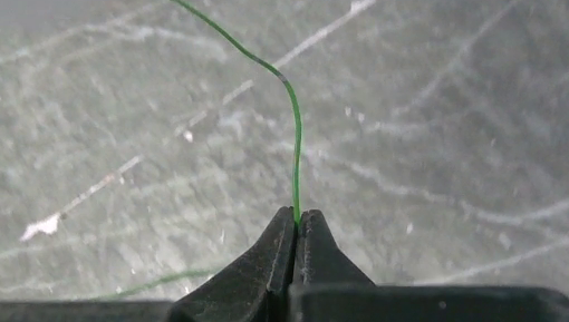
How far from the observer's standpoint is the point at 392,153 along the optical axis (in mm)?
313

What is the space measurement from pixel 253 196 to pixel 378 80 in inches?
4.67

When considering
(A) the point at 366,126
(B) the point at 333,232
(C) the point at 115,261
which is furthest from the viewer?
(C) the point at 115,261

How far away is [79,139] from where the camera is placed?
1.327 feet

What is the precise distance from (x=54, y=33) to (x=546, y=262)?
0.453 metres

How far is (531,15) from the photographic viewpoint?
0.318 m

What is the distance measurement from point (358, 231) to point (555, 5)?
0.205 meters

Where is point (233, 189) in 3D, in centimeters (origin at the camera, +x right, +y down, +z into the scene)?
(-3.4, 2.0, 34.0)

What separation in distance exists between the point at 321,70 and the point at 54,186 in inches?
9.00

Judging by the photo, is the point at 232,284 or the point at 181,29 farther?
the point at 181,29

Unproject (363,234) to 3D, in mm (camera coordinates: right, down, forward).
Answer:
(49, 46, 298)

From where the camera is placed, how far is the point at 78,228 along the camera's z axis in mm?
369

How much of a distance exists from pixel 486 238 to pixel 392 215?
0.057 metres

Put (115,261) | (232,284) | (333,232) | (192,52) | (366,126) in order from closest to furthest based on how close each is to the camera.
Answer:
(232,284), (333,232), (366,126), (115,261), (192,52)

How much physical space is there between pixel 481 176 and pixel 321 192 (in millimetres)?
101

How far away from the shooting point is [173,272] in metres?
0.330

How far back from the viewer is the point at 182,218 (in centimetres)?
34.4

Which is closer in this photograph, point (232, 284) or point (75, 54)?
point (232, 284)

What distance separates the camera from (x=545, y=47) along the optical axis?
1.004 ft

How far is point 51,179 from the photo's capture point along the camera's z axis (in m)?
0.397

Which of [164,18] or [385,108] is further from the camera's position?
[164,18]

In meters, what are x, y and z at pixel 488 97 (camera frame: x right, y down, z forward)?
(0.133, -0.041, 0.306)

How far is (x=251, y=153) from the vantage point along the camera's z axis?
0.347 meters
